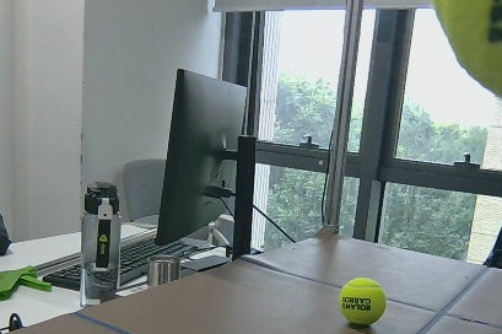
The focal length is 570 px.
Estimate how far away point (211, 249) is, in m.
1.521
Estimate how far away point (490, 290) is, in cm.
107.3
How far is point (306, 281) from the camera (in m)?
1.015
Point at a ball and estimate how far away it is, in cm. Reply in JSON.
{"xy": [363, 299], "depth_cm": 79.9}
